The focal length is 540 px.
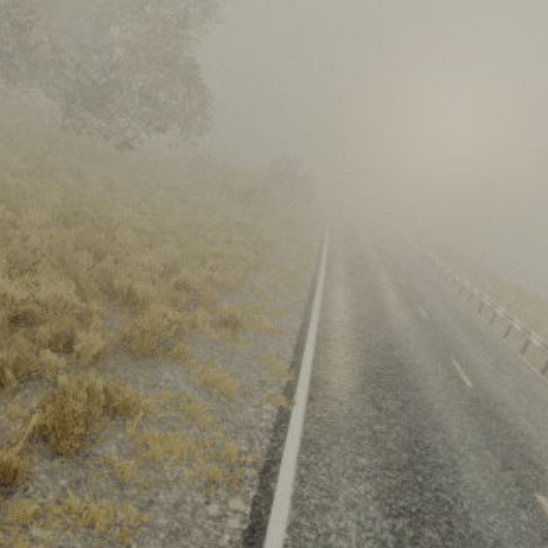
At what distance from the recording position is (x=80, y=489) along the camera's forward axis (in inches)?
185

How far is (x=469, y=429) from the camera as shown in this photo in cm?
901

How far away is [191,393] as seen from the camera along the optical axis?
716 centimetres

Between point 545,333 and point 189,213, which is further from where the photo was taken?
point 545,333

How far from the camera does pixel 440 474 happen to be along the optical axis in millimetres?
7006

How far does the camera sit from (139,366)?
734 cm

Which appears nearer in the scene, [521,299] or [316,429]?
[316,429]

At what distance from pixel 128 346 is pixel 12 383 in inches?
79.8

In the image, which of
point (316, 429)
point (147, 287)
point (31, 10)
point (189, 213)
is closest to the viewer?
point (316, 429)

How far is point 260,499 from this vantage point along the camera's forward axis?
539cm

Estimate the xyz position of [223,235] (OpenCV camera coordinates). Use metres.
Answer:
(-1.56, -1.16, 16.96)

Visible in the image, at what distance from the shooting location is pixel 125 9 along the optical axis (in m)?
23.8

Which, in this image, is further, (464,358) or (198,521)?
(464,358)

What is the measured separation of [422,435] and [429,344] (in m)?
6.11

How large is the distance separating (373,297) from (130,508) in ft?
44.6

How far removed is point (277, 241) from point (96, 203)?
8714 millimetres

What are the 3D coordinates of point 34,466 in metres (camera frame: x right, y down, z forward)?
(-2.13, 1.73, 4.79)

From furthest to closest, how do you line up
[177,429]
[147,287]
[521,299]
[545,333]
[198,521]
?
[521,299], [545,333], [147,287], [177,429], [198,521]

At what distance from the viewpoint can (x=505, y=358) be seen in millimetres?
16236

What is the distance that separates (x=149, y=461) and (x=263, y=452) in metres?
1.47

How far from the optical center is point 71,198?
572 inches

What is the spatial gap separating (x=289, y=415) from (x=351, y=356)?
3.59 metres

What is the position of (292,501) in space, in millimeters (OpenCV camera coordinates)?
(196, 2330, 5403)
